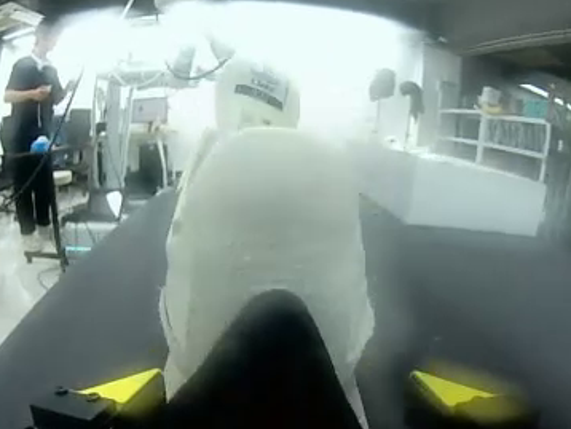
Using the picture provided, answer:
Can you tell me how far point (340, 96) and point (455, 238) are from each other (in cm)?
459.2

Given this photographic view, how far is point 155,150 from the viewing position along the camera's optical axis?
4.25 m

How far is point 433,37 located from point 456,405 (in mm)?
5830

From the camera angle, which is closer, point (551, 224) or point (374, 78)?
point (551, 224)

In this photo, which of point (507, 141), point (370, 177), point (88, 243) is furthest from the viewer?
point (507, 141)

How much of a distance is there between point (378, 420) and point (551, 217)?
3661mm

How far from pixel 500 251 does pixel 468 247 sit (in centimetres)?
5.6

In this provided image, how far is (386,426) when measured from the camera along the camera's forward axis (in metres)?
0.12

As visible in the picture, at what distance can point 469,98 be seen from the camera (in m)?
4.72

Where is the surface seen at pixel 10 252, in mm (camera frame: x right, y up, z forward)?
(-2147, -218, 1973)

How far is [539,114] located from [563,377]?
3630 millimetres

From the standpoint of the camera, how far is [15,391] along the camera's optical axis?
11.3cm

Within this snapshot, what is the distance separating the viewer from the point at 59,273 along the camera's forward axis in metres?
1.76

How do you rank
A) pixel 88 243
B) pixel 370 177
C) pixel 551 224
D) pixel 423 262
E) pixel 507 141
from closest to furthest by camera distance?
pixel 423 262
pixel 370 177
pixel 88 243
pixel 551 224
pixel 507 141

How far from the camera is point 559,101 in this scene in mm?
2309

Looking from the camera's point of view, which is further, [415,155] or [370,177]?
[370,177]

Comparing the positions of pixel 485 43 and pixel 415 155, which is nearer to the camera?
pixel 415 155

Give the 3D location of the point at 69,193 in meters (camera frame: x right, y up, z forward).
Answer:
(-2.600, 0.324, 3.476)

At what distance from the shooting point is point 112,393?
0.07m

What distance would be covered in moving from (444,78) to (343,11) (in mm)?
1887

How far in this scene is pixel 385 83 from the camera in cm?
436.4

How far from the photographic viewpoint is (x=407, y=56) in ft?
15.18

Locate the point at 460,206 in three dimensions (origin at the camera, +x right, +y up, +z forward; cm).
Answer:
(26.3, 1.8, 46.2)
